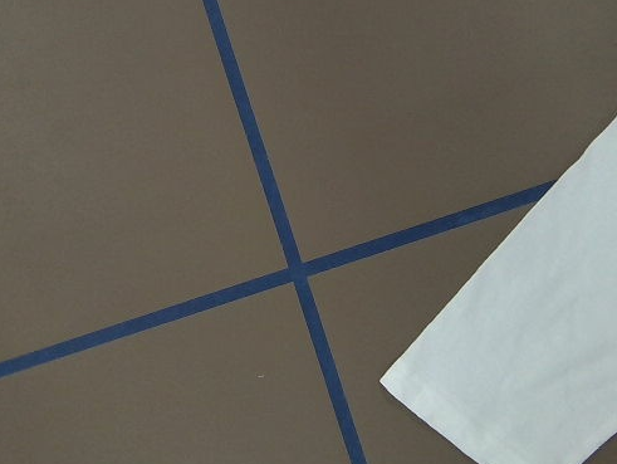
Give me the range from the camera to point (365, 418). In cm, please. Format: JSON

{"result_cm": 39.3}

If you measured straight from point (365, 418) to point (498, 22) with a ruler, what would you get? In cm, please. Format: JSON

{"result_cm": 28.5}

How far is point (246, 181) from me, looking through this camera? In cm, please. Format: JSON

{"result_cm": 40.6}

